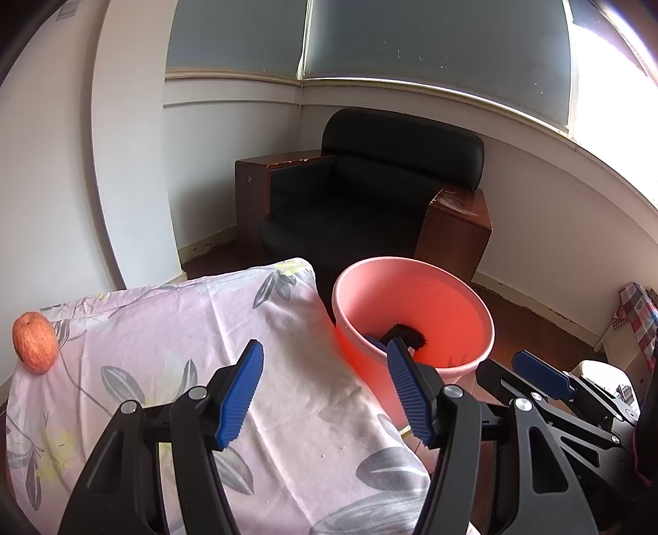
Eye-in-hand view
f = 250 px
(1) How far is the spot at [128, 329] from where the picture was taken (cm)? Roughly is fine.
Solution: 25 centimetres.
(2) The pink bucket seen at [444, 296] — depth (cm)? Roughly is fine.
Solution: 38 centimetres.
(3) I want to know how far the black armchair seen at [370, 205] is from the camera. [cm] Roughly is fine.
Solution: 110 centimetres.
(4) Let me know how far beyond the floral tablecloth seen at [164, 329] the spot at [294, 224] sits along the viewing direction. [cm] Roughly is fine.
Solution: 59 centimetres.
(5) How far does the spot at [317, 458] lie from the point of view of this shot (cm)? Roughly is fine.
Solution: 18 centimetres.
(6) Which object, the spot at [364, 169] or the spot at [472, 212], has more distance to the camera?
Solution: The spot at [364, 169].
